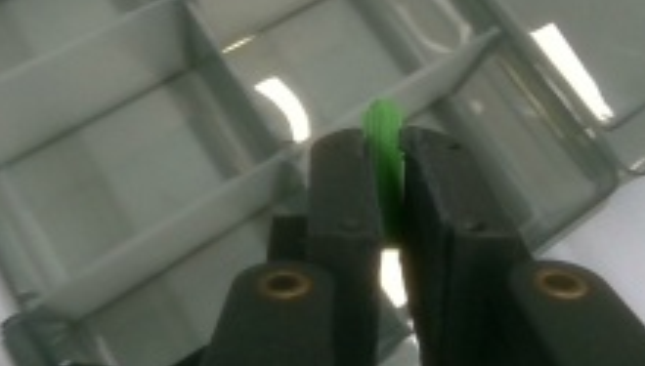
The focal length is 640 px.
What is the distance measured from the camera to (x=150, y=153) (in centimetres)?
18.1

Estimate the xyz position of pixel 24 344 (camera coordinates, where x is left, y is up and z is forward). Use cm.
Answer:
(7.1, -3.8, 15.5)

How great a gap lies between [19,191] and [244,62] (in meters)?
0.073

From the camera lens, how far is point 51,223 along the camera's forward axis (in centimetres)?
17.3

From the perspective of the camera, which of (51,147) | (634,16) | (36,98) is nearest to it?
(36,98)

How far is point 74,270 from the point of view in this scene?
6.74 inches

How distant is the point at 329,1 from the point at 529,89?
0.068m

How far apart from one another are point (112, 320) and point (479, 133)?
11.7 cm

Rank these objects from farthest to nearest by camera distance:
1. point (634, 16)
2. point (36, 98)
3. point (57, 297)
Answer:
point (634, 16) → point (36, 98) → point (57, 297)

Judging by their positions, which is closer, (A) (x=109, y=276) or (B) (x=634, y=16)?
(A) (x=109, y=276)

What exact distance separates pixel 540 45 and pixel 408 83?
7.5 cm

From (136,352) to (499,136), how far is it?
121mm

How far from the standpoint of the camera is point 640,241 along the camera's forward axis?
0.195 metres

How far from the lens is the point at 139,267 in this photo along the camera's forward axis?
155 mm

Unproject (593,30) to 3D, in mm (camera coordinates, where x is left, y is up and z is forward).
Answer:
(-90, 51, 208)

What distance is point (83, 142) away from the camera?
0.591 ft

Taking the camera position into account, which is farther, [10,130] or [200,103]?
[200,103]

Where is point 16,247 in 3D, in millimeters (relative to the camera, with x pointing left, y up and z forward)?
(82, -17, 171)

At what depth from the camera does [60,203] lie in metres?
0.175

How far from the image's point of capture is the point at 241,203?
0.522 feet

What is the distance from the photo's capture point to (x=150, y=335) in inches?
6.67

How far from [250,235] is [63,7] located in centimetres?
9.0

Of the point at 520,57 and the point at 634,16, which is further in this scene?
the point at 634,16
